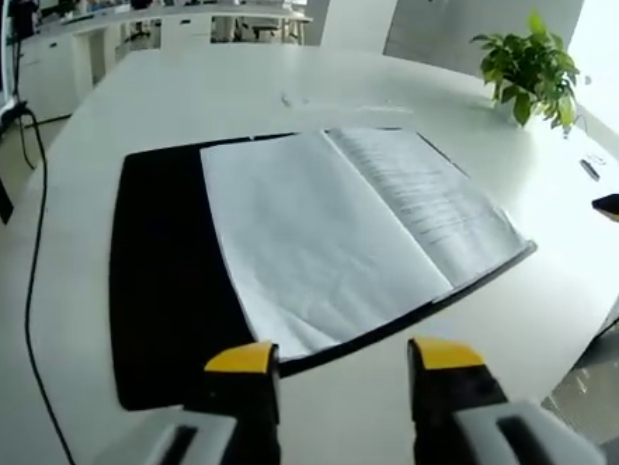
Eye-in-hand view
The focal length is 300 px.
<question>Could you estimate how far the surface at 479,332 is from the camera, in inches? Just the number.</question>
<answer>9.1</answer>
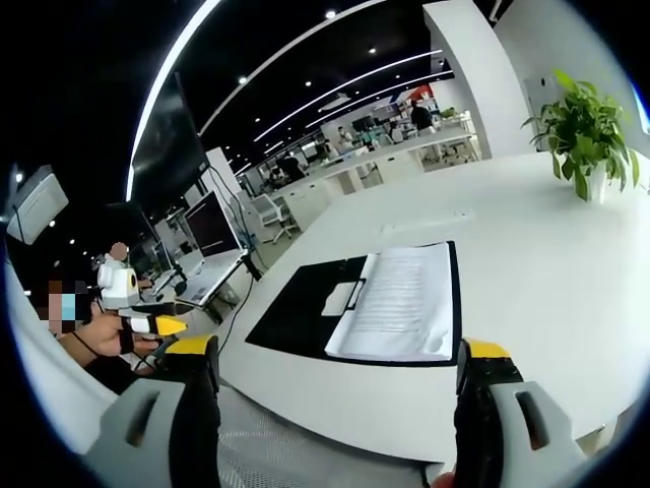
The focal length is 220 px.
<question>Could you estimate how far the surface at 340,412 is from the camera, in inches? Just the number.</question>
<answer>9.6</answer>
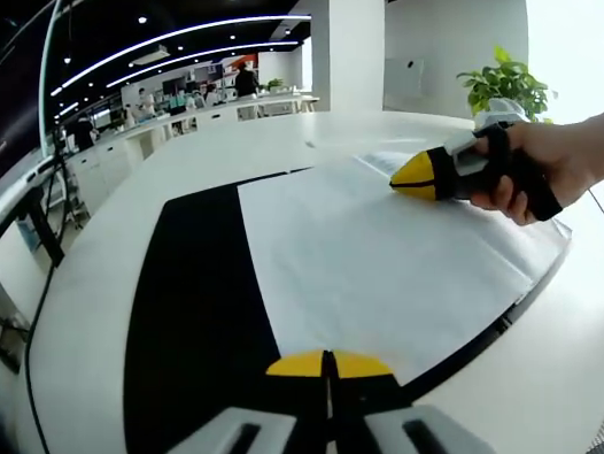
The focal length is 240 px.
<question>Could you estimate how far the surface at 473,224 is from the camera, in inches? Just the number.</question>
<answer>7.6</answer>
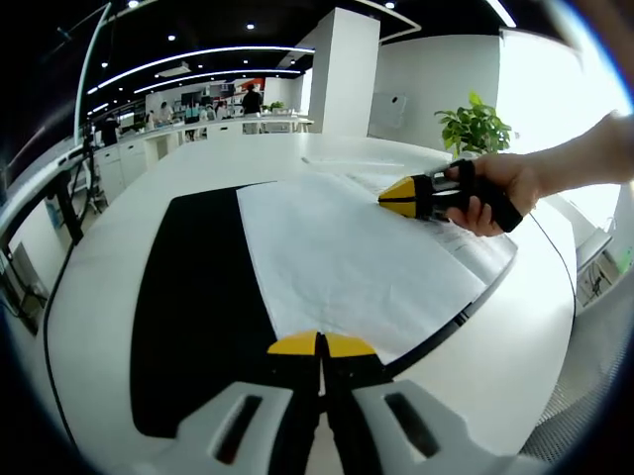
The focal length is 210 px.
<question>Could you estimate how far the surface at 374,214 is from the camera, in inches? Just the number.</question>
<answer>10.0</answer>
